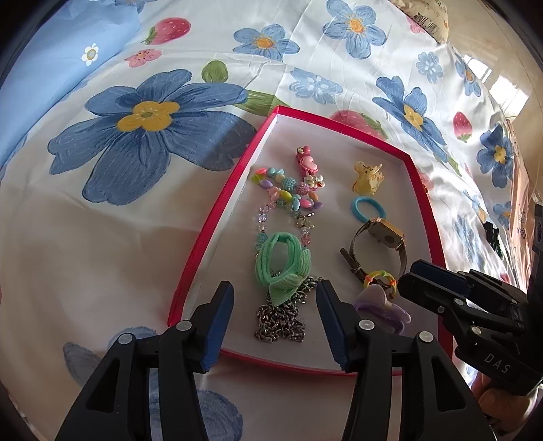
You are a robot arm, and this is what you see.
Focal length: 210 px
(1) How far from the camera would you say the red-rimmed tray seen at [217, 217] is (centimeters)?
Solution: around 15.1 centimeters
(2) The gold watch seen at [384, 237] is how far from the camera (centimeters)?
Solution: around 17.9 centimeters
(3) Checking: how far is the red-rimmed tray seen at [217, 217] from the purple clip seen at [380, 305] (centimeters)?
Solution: around 13.7 centimeters
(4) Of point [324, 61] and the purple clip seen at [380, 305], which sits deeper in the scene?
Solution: point [324, 61]
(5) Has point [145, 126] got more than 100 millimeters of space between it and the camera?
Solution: yes
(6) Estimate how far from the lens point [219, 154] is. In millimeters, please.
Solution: around 195 millimeters
